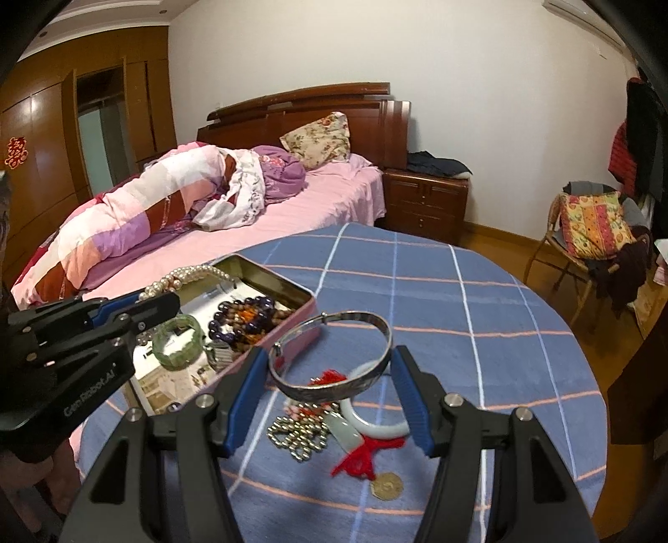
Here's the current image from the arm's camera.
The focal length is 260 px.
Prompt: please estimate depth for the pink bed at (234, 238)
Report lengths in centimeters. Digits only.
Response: 80.8

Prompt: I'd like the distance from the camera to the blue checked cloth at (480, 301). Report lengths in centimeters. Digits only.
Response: 27.6

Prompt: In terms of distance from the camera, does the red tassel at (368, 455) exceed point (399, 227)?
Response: no

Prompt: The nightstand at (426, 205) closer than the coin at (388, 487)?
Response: no

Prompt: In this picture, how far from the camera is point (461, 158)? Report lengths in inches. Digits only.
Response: 58.0

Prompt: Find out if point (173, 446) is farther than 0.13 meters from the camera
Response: no

